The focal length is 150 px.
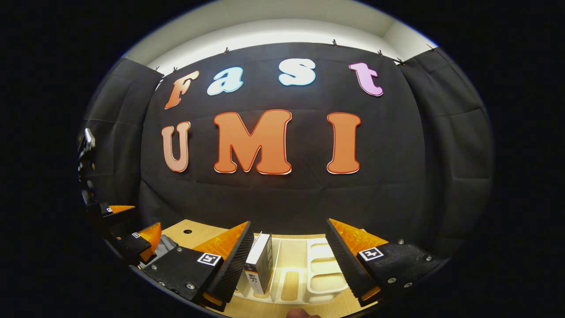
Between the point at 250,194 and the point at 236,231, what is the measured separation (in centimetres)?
53.2

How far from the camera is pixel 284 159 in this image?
0.58m

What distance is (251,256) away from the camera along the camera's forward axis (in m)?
0.23

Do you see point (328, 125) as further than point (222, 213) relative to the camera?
No

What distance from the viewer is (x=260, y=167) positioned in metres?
0.60

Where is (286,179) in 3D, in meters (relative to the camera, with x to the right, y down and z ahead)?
(0.010, 0.080, 0.604)

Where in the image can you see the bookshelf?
(322, 269)

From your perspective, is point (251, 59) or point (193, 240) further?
point (251, 59)

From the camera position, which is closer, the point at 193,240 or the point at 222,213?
the point at 193,240

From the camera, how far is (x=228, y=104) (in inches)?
23.05

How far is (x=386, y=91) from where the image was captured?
1.698ft

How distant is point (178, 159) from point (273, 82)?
675 millimetres

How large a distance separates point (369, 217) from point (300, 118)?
0.67m

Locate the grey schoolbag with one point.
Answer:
(165, 245)

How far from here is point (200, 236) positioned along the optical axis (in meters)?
0.56

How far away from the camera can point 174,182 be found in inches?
26.19

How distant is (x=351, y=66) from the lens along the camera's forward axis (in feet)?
1.68

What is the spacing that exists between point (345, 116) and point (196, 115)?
72.6 cm

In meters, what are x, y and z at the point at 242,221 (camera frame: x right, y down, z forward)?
(-0.217, 0.352, 0.671)
